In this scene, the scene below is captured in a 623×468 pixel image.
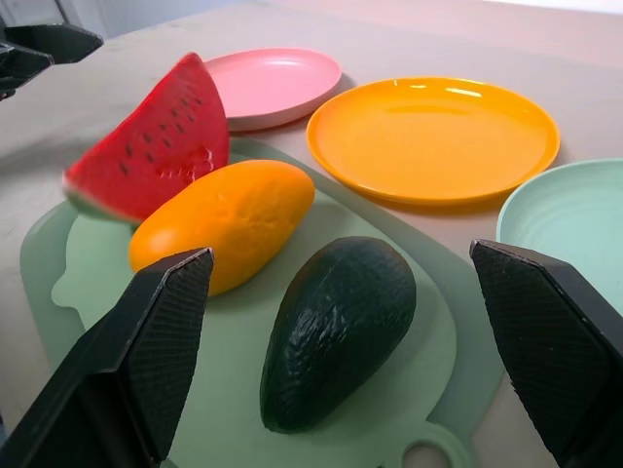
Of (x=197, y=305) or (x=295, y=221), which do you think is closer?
(x=197, y=305)

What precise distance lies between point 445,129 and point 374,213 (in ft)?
0.383

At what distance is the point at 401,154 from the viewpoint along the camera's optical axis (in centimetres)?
29.0

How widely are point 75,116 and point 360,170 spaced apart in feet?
1.150

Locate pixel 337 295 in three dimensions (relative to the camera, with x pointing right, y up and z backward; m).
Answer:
(0.012, -0.024, -0.148)

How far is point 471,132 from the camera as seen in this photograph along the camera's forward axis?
11.74 inches

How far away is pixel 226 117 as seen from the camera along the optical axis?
1.019ft

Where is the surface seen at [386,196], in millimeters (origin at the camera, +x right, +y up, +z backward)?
(52, 24, -247)

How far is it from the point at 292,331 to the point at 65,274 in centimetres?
17.0

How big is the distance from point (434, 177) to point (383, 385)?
0.154 m

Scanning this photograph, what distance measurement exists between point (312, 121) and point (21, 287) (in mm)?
237

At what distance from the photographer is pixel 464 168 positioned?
0.264 m

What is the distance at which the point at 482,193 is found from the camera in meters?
0.235

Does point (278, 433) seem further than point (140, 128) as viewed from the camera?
No

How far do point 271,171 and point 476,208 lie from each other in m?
0.129

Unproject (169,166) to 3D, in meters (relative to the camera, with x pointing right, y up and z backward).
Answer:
(-0.091, 0.045, -0.256)

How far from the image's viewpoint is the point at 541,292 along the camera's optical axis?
72 mm

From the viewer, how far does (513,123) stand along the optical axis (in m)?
0.296

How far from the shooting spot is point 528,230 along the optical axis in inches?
8.30

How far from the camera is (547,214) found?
218mm

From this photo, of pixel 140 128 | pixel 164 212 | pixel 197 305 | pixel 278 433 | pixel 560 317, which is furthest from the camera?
pixel 140 128

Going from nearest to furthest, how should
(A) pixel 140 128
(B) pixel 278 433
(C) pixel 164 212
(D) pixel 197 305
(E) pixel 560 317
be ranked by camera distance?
(E) pixel 560 317 < (D) pixel 197 305 < (B) pixel 278 433 < (C) pixel 164 212 < (A) pixel 140 128

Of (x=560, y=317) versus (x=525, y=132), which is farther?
(x=525, y=132)
